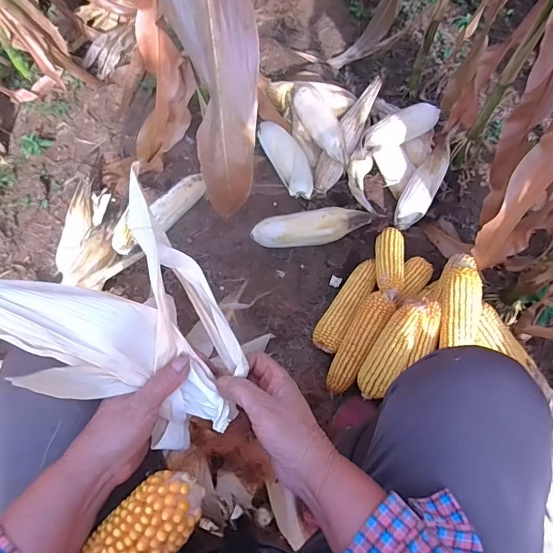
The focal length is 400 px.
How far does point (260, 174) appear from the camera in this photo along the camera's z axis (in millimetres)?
1023

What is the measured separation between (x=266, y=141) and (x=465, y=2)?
1.00 metres

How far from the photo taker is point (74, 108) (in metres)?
1.32

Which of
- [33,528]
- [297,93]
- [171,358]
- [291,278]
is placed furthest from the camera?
[297,93]

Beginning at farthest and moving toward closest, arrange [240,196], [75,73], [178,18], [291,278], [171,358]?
1. [75,73]
2. [291,278]
3. [240,196]
4. [178,18]
5. [171,358]

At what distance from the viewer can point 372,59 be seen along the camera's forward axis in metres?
1.26

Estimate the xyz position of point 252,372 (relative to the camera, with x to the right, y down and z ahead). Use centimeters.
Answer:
(-2.3, 9.6, 40.3)

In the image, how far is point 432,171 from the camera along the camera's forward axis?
37.09 inches

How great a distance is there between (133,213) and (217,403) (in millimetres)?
189

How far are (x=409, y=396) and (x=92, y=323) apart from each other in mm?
319

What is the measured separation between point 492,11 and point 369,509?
96.7 cm

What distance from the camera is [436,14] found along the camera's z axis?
3.322 feet

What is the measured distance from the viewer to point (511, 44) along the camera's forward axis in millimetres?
775

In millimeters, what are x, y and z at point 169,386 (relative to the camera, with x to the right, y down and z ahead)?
(-95, 98, 361)

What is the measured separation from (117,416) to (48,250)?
90.6 centimetres

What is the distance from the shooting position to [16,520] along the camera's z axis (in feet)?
0.98

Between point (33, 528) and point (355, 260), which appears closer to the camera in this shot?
point (33, 528)

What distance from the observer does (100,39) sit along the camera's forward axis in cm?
132.0

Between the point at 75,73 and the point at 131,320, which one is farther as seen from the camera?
the point at 75,73

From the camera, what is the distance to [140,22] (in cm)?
79.7

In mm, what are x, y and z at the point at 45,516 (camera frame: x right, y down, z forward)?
(-175, 182, 306)

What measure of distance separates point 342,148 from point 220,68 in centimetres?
54.1

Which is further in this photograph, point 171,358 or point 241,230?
point 241,230
